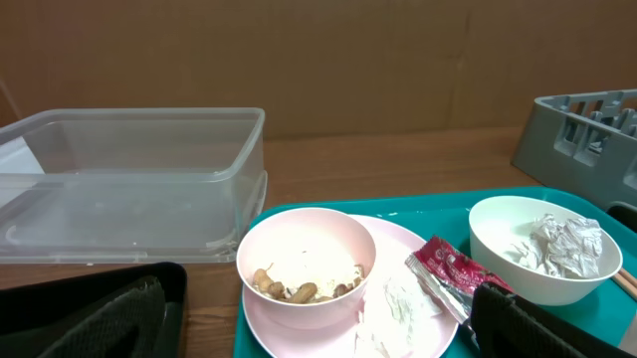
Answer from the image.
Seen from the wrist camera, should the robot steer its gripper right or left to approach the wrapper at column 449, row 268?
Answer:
Right
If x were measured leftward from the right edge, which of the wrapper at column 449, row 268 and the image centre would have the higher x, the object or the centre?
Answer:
The centre
